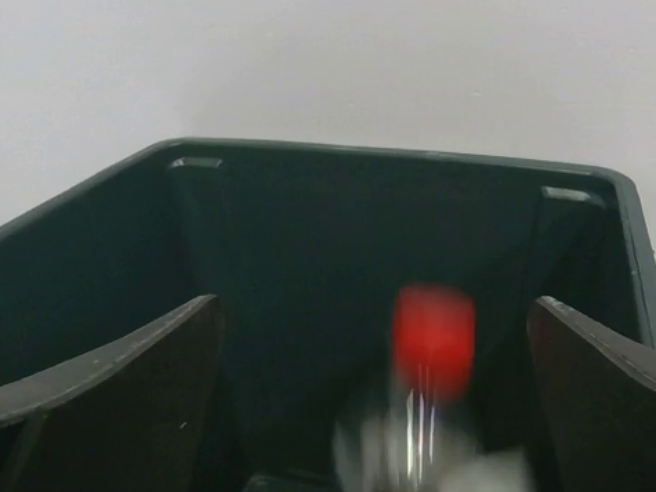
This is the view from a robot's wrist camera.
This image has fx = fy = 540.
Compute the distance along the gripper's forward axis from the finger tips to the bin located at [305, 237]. Approx. 170 millimetres.
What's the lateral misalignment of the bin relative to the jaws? 50 millimetres to the left.
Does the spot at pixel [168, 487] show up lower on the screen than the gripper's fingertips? Yes.
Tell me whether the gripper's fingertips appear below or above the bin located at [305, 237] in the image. Below.
